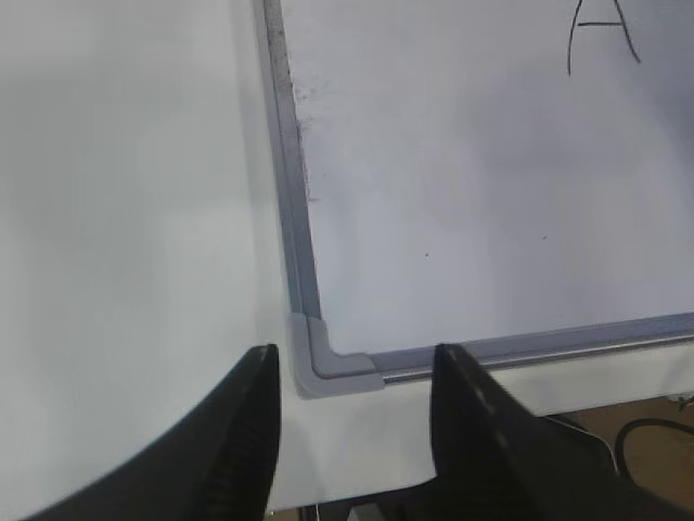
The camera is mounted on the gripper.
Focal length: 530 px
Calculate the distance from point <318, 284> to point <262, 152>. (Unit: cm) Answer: approximately 9.0 centimetres
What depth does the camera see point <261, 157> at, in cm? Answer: approximately 32.8 centimetres
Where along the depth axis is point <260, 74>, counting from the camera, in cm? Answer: approximately 34.2 centimetres
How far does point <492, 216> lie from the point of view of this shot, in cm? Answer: approximately 33.2 centimetres
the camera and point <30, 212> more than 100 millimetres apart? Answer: yes
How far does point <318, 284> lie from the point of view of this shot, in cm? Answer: approximately 31.0 centimetres
